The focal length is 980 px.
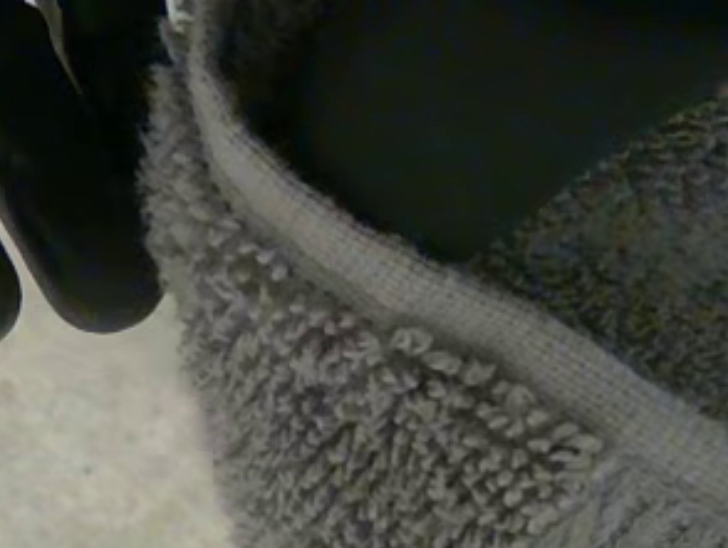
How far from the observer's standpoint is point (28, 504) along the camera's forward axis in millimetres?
682

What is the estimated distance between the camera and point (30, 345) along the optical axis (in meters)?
0.705

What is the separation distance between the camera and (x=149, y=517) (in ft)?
2.336

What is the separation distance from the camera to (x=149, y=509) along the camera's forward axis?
71.3cm

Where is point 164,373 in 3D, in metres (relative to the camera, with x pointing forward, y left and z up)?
(0.739, 0.155, -0.077)

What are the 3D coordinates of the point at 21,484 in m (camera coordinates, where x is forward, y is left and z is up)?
(0.683, 0.253, -0.155)

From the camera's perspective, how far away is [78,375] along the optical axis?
714 mm

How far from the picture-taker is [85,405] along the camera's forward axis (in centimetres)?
71.1

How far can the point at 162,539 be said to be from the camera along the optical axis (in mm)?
712

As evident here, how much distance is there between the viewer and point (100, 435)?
27.98 inches

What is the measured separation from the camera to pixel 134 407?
2.376ft
